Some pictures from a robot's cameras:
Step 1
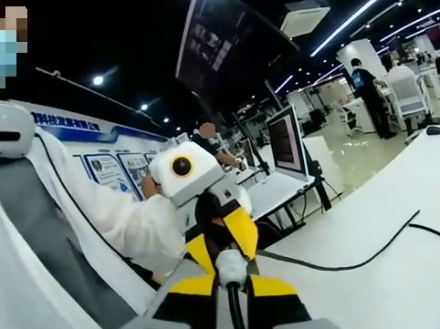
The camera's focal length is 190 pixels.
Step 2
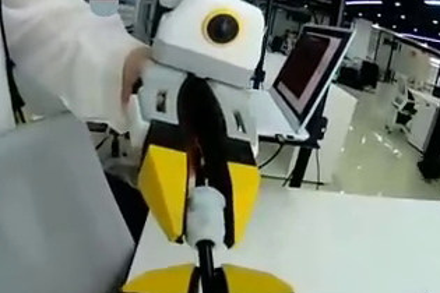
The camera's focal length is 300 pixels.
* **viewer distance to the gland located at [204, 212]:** 133 millimetres
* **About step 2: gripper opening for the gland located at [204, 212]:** 17 millimetres
